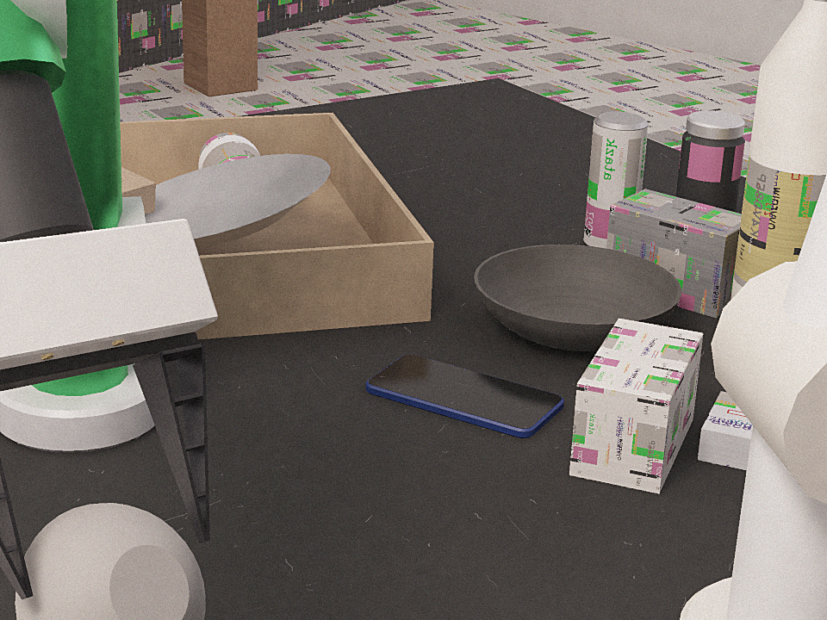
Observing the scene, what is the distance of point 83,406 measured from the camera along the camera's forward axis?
1.14 metres

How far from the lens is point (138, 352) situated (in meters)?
0.66

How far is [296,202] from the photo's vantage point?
54.08 inches

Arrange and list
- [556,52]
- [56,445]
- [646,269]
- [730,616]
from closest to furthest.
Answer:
[730,616] → [56,445] → [646,269] → [556,52]

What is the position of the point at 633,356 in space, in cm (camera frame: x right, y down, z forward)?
(16.3, 3.4, 115.3)

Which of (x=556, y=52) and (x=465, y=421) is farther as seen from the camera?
(x=556, y=52)

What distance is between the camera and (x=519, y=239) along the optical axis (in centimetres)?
157.9

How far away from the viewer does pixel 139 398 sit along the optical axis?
115.7cm

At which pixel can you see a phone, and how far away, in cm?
(466, 395), 123.5 cm

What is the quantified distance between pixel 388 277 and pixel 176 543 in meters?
0.73

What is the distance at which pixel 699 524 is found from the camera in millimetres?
1083

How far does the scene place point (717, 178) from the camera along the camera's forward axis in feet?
4.95

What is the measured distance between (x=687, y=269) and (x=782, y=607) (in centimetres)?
59.0

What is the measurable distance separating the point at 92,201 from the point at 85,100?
0.08 metres

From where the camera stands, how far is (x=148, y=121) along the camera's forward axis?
1653 millimetres

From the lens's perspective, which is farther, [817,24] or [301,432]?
[817,24]

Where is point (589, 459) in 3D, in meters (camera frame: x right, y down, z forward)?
(0.128, 0.108, 1.128)

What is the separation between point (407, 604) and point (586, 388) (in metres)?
0.22
